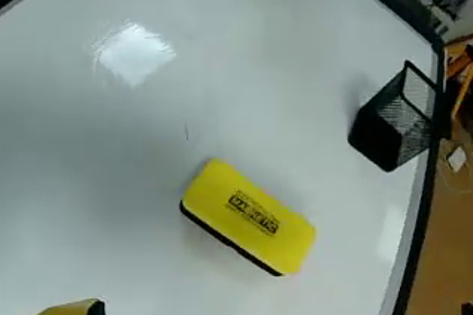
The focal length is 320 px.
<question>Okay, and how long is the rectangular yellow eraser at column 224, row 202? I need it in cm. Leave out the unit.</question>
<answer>10.8</answer>
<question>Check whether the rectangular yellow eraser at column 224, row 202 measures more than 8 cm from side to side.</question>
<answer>No</answer>
